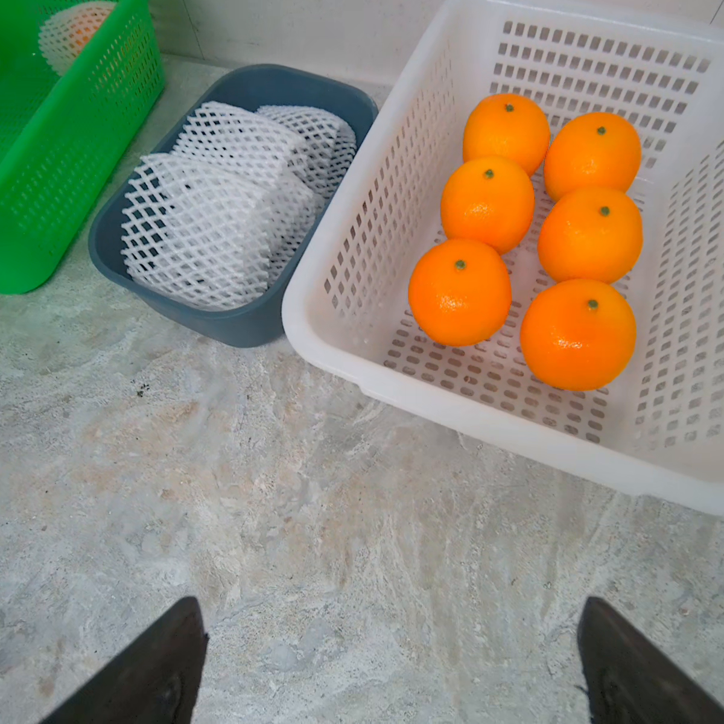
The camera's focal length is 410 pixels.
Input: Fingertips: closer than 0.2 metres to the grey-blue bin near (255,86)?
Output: no
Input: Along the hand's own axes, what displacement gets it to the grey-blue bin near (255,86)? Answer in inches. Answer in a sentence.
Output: Move the gripper 4.9 inches left, 5.9 inches up and 15.6 inches forward.
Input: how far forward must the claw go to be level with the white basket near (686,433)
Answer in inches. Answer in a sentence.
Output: In the pointing direction, the distance still to close between the jaws and the white basket near (686,433) is 5.7 inches.
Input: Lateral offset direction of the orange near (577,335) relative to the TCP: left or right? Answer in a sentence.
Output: Aligning the TCP with the orange near (577,335) requires a shift to the right.
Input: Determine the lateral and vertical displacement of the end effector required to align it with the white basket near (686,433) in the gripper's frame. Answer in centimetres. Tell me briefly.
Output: Shift 18.0 centimetres right and 4.7 centimetres down.
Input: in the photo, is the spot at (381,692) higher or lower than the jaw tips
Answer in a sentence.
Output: The spot at (381,692) is lower in the photo.
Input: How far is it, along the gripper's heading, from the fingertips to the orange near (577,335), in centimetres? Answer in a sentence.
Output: The forward offset of the orange near (577,335) from the gripper's fingertips along the tool axis is 19.3 centimetres.
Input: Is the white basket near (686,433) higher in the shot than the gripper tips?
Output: Yes.
